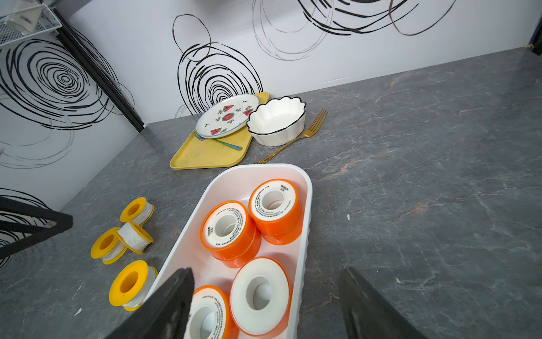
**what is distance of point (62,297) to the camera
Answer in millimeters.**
Roughly 330 mm from the viewpoint.

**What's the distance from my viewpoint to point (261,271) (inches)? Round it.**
Close to 9 in.

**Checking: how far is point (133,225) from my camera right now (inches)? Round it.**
Looks like 13 in.

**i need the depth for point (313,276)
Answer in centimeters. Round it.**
Depth: 23 cm.

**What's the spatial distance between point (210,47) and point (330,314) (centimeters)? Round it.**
About 66 cm apart.

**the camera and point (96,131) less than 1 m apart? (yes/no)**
yes

